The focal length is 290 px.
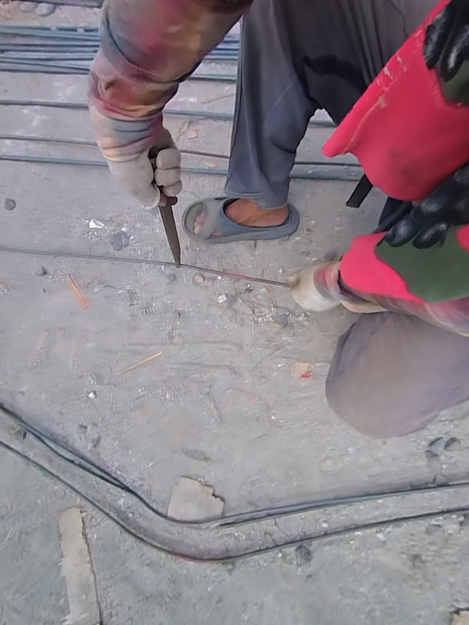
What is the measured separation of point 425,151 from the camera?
208 millimetres

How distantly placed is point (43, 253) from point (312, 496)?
0.77 m

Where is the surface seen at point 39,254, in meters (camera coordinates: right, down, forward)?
(-0.447, -0.134, 0.660)

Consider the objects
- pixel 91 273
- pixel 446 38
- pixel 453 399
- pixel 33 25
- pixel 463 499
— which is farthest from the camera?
pixel 33 25

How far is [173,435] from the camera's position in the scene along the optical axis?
0.58 meters

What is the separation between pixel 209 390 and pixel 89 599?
16.37 inches

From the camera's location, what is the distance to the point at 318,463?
562 millimetres

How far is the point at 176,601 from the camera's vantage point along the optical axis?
1.676ft

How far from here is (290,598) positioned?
0.51m

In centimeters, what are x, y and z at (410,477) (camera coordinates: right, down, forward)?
(32.6, 30.6, 53.2)

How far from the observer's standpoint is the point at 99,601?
51.3cm

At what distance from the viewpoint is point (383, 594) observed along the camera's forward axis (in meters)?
0.50

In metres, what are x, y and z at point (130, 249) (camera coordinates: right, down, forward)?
(-0.243, -0.146, 0.670)

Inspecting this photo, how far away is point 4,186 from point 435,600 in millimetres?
1202

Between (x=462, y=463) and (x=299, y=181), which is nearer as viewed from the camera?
(x=462, y=463)

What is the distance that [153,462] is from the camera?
0.57 metres

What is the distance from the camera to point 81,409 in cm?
59.1

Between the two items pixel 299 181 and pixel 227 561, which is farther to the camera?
pixel 299 181

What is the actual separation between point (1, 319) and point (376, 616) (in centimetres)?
92.2

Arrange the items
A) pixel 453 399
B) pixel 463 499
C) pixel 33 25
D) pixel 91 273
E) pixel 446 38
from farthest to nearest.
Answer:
pixel 33 25
pixel 91 273
pixel 463 499
pixel 453 399
pixel 446 38

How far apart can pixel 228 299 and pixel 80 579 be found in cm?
59.1

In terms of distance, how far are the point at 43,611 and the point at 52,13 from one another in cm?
142.6
